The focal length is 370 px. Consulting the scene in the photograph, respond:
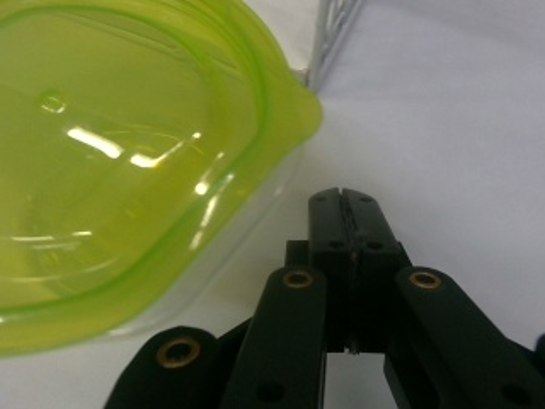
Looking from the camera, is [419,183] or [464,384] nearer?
[464,384]

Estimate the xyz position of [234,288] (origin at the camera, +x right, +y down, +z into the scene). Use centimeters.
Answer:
(-1.1, 2.5, 11.0)

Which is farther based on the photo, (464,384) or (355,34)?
(355,34)

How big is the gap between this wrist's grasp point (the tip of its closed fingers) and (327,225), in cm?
2.4

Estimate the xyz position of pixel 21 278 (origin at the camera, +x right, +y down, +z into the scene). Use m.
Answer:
(-0.072, 0.021, 0.112)

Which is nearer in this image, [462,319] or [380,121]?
[462,319]

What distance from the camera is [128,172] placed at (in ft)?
0.456

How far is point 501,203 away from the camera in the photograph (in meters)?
0.142

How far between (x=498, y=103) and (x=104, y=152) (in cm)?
17.3

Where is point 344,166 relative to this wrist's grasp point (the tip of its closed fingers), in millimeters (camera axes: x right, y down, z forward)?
(12, -22, 38)

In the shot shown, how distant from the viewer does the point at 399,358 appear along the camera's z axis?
7.2 centimetres

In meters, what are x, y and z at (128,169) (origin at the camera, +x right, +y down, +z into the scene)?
(-0.052, -0.013, 0.140)

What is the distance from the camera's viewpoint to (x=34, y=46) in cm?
18.0

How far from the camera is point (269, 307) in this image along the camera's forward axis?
0.065 m

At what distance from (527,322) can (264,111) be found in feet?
0.415

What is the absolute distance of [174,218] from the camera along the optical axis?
0.409ft

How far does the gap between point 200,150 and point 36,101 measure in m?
0.078

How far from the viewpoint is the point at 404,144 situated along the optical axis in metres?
0.154

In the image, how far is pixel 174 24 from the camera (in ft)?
0.592

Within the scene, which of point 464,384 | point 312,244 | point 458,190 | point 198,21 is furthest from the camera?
point 198,21

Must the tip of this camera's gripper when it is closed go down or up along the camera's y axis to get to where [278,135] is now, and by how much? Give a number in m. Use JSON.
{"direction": "up", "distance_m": 0.034}

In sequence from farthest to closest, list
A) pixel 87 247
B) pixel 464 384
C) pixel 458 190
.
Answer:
pixel 458 190, pixel 87 247, pixel 464 384

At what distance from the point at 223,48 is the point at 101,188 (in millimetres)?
85

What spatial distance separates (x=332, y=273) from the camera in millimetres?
78

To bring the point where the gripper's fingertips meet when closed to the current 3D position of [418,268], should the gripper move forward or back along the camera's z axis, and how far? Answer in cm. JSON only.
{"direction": "back", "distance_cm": 3.7}

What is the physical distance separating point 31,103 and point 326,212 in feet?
0.465

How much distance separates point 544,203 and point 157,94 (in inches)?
6.67
